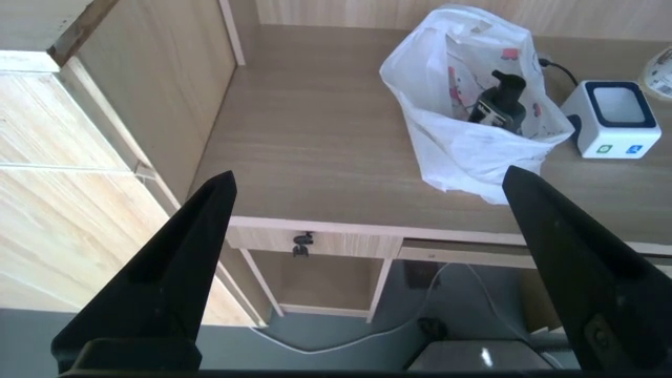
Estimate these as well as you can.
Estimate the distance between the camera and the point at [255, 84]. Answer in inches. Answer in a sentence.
That's 24.4 inches.

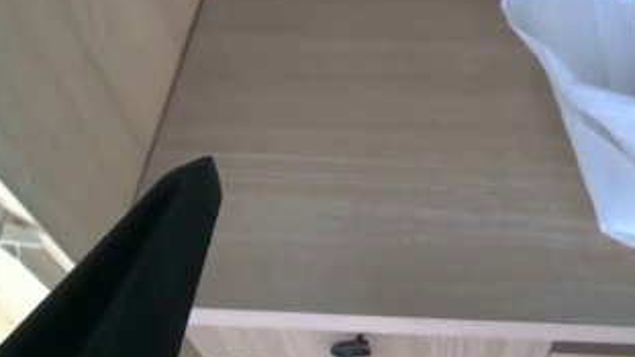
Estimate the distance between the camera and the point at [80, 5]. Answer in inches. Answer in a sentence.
That's 17.1 inches.

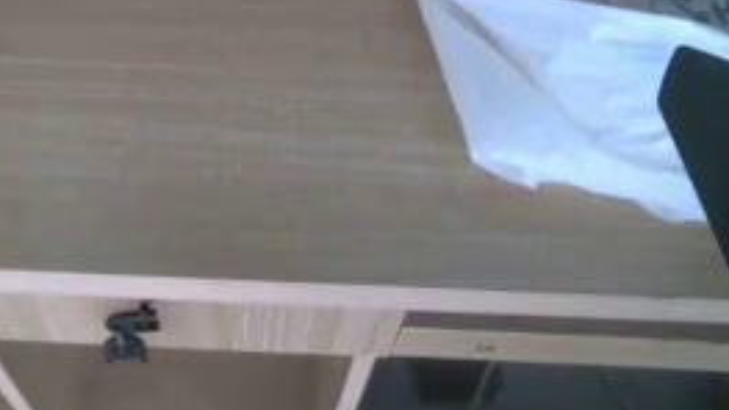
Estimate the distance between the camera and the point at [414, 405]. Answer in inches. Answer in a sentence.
That's 44.9 inches.

